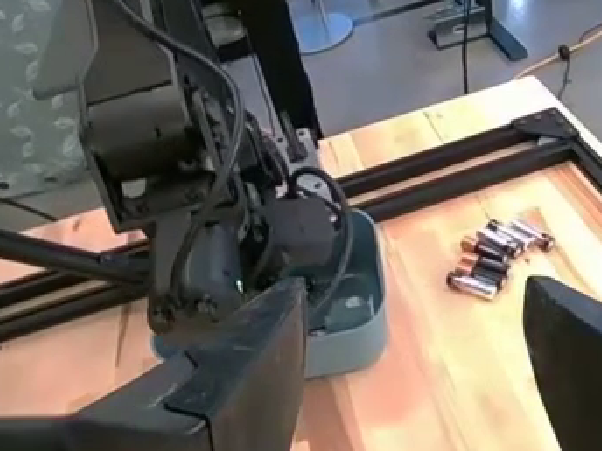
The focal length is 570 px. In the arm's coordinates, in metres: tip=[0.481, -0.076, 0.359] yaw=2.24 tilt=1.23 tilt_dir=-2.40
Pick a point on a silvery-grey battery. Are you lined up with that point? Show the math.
Silvery-grey battery: pixel (469, 284)
Going straight down, the gripper lands: below the picture
Offset right in the picture ≈ 0.024 m
Offset up in the picture ≈ 0.293 m
Picture right, in the arm's axes = (cos(yaw), sin(yaw)) = (cos(2.24), sin(2.24)) = (-0.620, 0.784)
Picture up, in the arm's axes = (-sin(yaw), cos(yaw)) = (-0.784, -0.620)
Move = offset right × picture right + offset up × picture up = 0.024 × (-0.620, 0.784) + 0.293 × (-0.784, -0.620) = (-0.245, -0.163) m
Target = tip + move = (0.481, -0.076) + (-0.245, -0.163) = (0.236, -0.239) m
Distance to move = √((-0.245)² + (-0.163)²) = 0.294 m
Lined up (within 0.02 m)? 0.294 ≥ 0.02, so no
